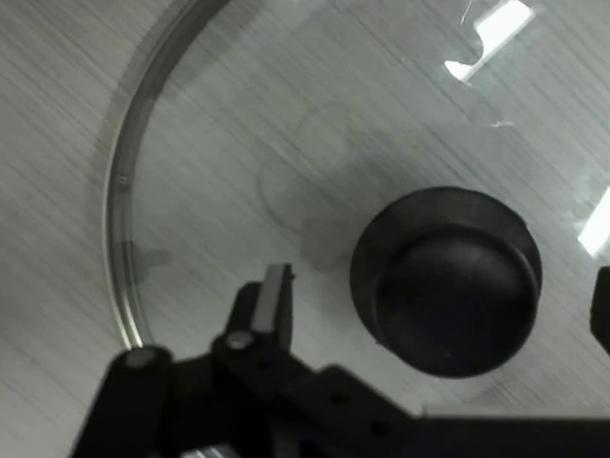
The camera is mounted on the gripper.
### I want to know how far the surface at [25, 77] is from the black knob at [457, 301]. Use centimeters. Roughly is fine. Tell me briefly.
18 centimetres or so.

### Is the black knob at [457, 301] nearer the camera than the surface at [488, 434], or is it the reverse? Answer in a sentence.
The surface at [488, 434] is closer.

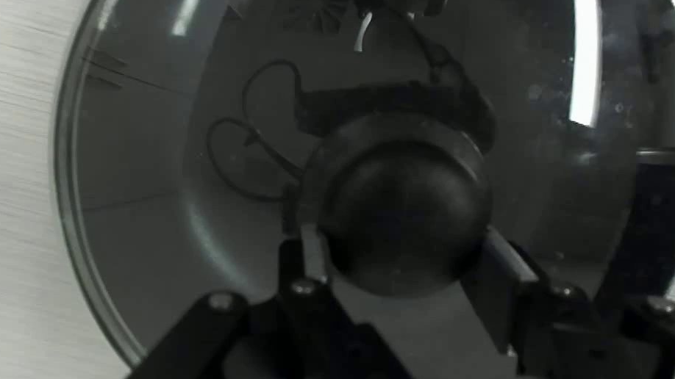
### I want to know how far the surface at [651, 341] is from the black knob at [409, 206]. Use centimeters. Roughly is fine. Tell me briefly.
6 centimetres or so.

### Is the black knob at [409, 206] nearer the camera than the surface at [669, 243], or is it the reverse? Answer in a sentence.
The black knob at [409, 206] is closer.

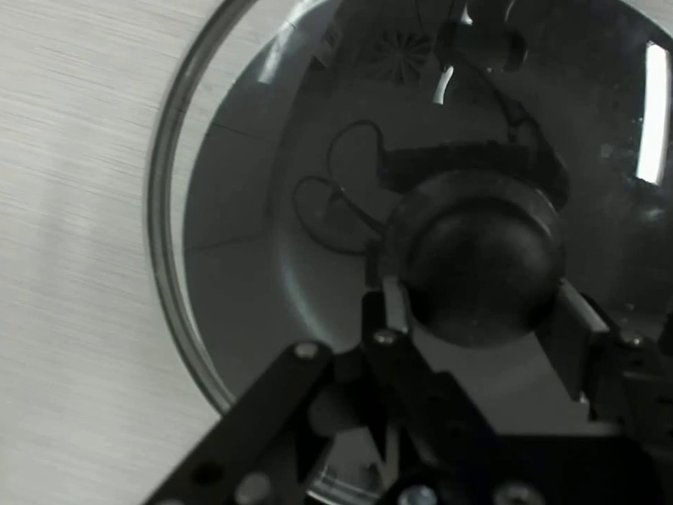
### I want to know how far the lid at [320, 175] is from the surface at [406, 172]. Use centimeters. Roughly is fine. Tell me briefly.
3 centimetres or so.

